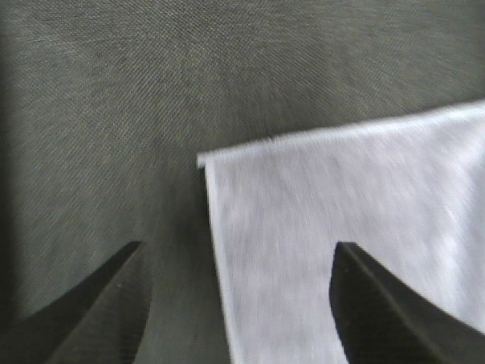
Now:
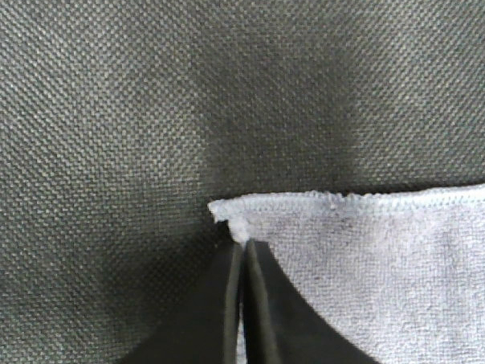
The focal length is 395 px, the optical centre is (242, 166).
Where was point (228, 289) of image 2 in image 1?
on the gripper
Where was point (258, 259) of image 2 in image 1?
on the gripper
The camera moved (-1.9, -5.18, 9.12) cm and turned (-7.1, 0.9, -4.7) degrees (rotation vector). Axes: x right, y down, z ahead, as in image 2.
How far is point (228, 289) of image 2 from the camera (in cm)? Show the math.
In image 1: it moves with the camera, so can't triangulate
Depth by eye ≈ 8.8 cm
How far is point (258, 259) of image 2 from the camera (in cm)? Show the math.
In image 1: it moves with the camera, so can't triangulate
Depth by eye ≈ 10.2 cm
